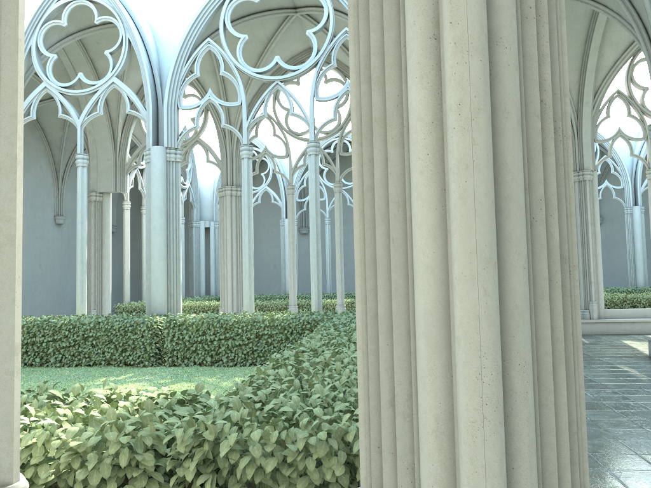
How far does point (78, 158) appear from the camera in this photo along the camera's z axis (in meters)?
11.0

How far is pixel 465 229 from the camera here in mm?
1535

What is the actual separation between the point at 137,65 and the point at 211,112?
7.39ft

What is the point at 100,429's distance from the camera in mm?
2464

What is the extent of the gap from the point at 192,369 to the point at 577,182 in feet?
34.7

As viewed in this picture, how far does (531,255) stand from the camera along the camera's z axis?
1.66 metres

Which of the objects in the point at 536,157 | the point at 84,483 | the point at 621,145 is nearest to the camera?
the point at 536,157

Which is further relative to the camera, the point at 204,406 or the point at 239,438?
the point at 204,406

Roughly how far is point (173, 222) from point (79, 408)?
8234 millimetres

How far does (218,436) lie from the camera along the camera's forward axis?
7.78 ft

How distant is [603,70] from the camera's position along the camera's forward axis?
13866mm

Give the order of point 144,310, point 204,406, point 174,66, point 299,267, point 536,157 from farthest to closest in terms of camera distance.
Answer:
point 299,267 > point 144,310 > point 174,66 > point 204,406 > point 536,157

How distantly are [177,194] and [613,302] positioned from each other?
38.3 feet

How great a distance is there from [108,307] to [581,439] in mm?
15533

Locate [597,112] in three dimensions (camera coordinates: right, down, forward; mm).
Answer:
(6973, -3360, 14430)

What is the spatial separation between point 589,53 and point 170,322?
1143 centimetres

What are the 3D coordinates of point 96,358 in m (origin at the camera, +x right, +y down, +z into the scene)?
(-3.91, 1.96, 9.65)

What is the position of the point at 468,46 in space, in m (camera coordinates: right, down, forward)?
(0.39, -0.55, 1.56)

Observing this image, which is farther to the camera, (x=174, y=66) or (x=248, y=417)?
(x=174, y=66)

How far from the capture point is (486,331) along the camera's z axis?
1.51m

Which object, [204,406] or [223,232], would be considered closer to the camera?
[204,406]

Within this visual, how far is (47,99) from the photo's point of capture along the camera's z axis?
18157 mm

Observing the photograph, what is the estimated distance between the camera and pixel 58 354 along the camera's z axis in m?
9.84
